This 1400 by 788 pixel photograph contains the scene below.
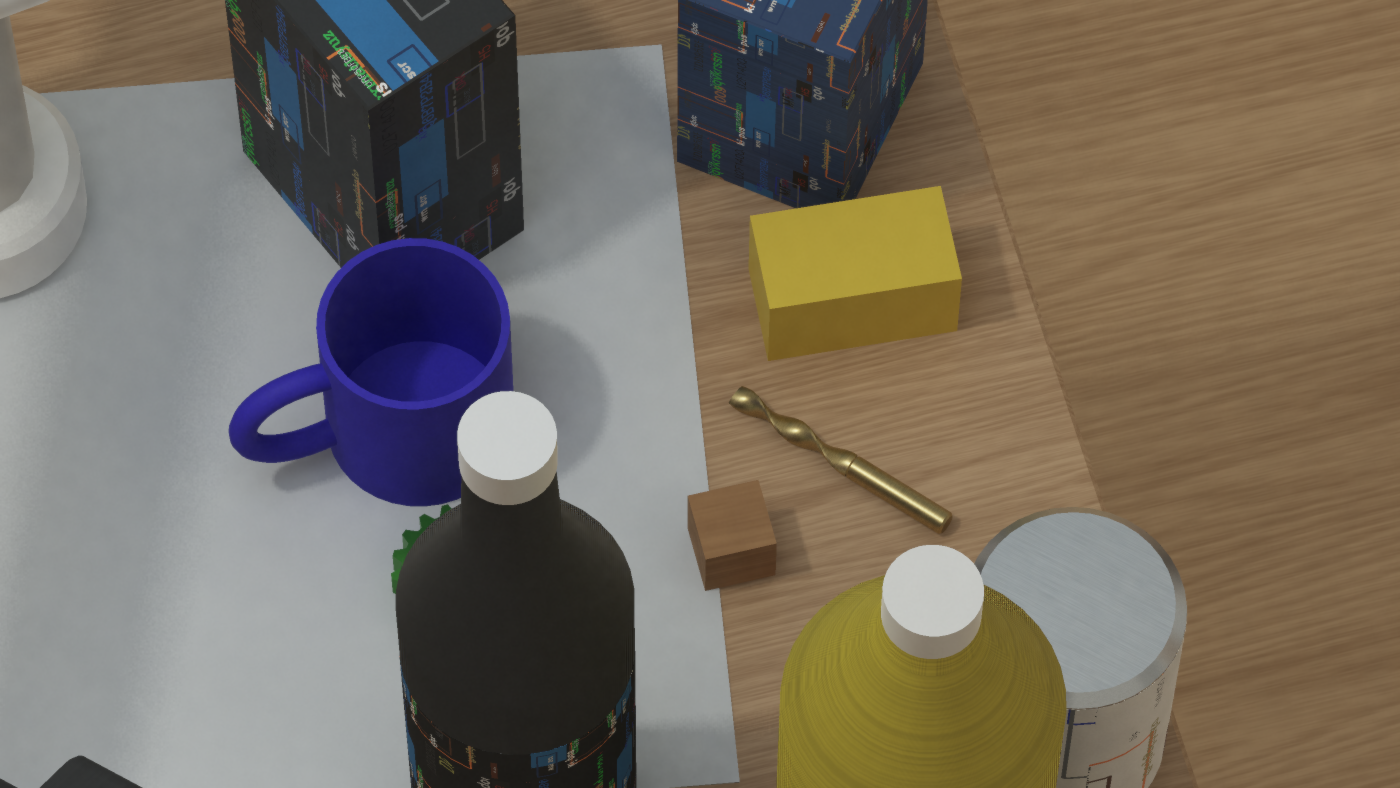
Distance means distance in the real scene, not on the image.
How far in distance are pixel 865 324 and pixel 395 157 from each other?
190 mm

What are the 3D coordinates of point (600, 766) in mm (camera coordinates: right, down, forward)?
(-32, 121, 2022)

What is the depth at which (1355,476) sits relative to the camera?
309.3 cm

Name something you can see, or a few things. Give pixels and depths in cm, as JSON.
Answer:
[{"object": "block", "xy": [731, 535], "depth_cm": 216.1}, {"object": "bottle", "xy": [516, 623], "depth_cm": 193.2}]

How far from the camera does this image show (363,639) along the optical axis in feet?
7.121

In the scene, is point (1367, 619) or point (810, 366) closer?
point (810, 366)

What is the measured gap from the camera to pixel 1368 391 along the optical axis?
3115mm

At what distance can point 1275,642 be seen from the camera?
3051mm

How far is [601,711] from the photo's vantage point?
6.513 feet

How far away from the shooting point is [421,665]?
1960 mm

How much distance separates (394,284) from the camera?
2.179m

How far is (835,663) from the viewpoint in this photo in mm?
1879

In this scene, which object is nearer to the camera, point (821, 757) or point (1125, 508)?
point (821, 757)

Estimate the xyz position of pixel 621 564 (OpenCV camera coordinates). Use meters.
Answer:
(-0.025, 0.054, 1.970)

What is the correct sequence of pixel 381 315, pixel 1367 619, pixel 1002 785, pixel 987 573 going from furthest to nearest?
pixel 1367 619, pixel 381 315, pixel 987 573, pixel 1002 785

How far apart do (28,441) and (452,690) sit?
1.002 feet

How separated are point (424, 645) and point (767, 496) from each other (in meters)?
0.269

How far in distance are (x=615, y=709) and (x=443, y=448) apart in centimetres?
19.1
